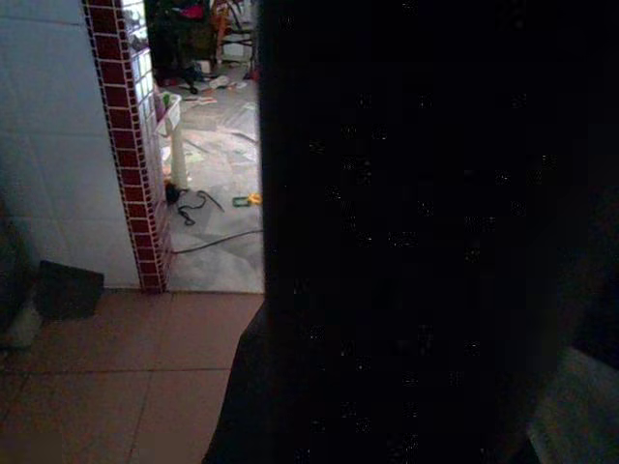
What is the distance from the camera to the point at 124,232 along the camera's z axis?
108.4 cm

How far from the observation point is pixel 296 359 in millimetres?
67

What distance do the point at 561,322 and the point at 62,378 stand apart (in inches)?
44.79

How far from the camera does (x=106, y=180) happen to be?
3.266 ft

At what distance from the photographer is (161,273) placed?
45.86 inches

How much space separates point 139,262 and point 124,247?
0.059m

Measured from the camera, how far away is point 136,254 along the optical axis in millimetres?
1114

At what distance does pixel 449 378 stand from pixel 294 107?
0.163 ft

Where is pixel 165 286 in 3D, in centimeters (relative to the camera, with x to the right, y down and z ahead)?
(-44.8, 18.5, 120.6)

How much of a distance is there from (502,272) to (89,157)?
3.558ft

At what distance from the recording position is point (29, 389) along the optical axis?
90.6cm

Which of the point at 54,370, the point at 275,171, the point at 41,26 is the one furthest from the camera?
the point at 54,370

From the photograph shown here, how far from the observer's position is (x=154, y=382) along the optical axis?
3.121 ft

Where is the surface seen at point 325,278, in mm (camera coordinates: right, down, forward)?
(2, 8, 60)

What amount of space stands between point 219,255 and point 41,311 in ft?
1.746

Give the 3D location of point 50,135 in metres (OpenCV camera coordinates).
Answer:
(-0.618, -0.216, 0.927)

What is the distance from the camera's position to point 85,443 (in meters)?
0.826

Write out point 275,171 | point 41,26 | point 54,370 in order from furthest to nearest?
point 54,370
point 41,26
point 275,171

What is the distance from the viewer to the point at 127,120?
91.3cm

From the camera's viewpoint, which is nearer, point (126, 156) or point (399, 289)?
point (399, 289)

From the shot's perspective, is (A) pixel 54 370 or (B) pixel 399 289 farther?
(A) pixel 54 370

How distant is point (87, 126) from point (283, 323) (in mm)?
1033

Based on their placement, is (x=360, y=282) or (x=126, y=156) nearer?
(x=360, y=282)
